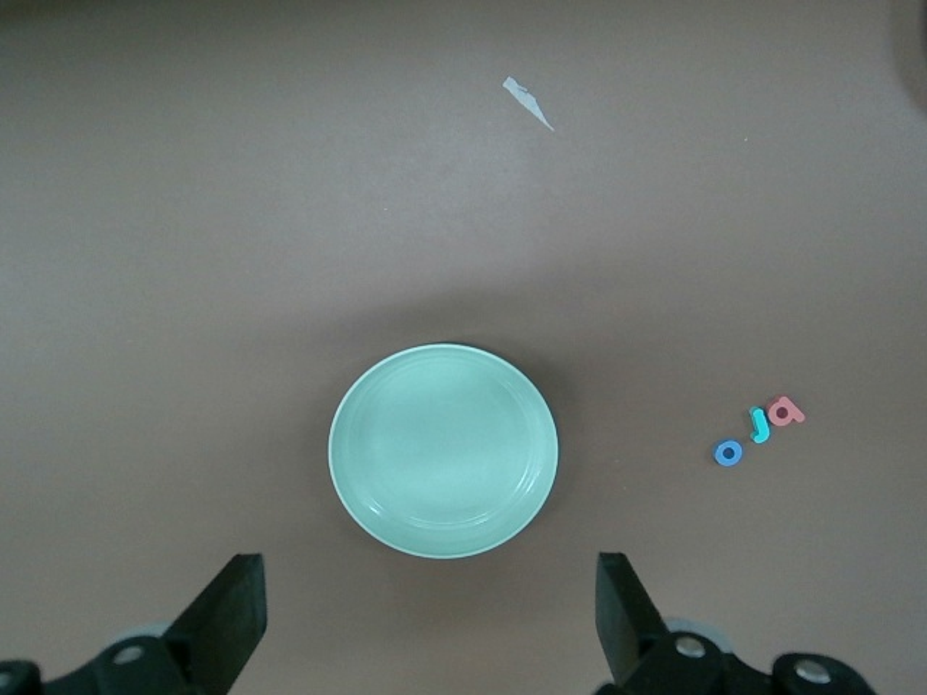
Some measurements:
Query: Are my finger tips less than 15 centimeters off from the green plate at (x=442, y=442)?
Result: No
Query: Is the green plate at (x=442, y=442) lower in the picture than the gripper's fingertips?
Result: No
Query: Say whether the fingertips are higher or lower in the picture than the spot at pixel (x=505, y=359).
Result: Lower
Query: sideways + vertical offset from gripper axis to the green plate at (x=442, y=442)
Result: 1.3 centimeters to the left and 4.8 centimeters down
